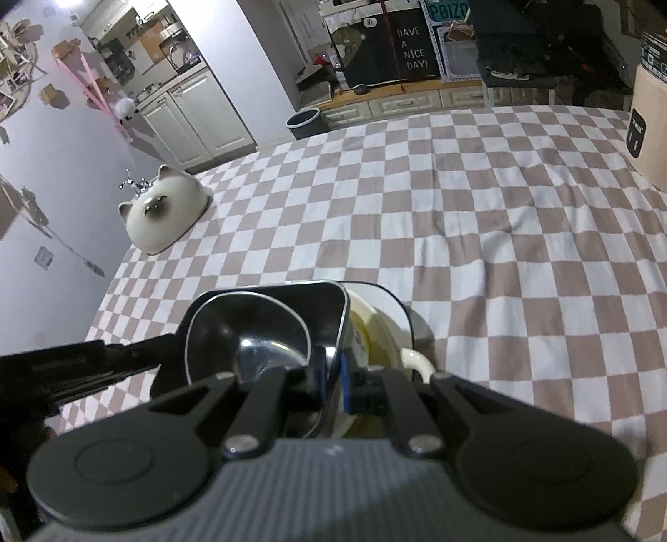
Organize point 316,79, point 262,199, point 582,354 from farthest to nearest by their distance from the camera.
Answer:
point 316,79, point 262,199, point 582,354

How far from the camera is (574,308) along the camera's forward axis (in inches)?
6.99

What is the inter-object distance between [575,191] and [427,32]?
1642 millimetres

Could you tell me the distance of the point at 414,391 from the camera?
8.1 cm

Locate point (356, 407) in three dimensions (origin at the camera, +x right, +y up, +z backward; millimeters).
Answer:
(7, -38, -92)

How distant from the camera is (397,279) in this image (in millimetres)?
251

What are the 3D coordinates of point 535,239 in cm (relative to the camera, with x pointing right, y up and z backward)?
(16.9, 4.0, -22.1)

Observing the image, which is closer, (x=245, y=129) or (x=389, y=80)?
(x=389, y=80)

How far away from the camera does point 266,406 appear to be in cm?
7.3

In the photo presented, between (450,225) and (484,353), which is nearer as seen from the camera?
(484,353)

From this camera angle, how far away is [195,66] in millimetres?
1578

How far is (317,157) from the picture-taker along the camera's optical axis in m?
0.408

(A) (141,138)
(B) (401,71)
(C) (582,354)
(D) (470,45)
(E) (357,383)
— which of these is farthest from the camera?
(B) (401,71)

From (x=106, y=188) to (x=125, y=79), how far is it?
2.242m

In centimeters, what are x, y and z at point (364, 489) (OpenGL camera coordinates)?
(0.5, -3.5, -4.5)

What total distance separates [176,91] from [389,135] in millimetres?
2219

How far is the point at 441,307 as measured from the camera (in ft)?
0.733

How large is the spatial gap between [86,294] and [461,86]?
6.635 feet

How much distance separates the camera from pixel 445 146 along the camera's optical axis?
1.079ft

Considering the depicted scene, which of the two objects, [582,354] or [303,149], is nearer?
[582,354]

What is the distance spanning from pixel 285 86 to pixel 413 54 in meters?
0.839

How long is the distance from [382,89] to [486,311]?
6.169ft

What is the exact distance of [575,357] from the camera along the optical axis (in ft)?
0.525
